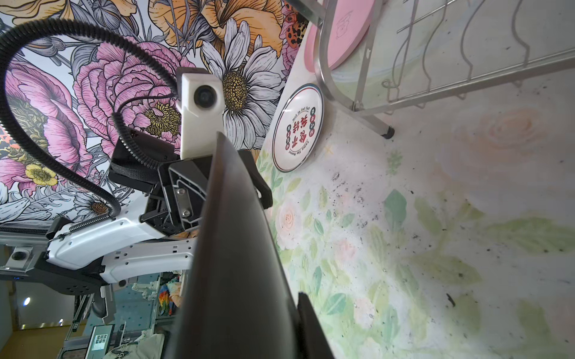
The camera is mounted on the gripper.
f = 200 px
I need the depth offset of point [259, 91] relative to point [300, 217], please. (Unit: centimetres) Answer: 21.4 centimetres
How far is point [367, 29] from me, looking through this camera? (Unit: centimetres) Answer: 37.0 centimetres
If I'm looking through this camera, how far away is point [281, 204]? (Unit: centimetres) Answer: 51.3 centimetres
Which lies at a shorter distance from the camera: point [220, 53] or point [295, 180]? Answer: point [295, 180]
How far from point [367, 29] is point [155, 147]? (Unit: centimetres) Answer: 40.5 centimetres
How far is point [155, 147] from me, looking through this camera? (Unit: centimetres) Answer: 24.9 centimetres
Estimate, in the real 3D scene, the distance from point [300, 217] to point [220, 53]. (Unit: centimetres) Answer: 48.5 centimetres
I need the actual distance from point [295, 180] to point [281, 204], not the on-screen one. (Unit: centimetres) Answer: 7.5 centimetres
